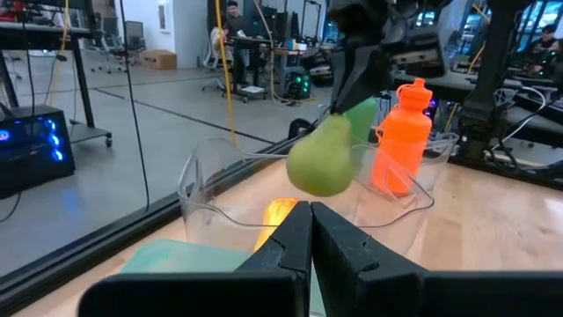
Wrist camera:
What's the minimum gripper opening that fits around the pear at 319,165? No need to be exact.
The pear at 319,165 has a width of 7 centimetres.

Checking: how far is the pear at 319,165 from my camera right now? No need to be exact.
The photo places the pear at 319,165 at a depth of 29 centimetres.

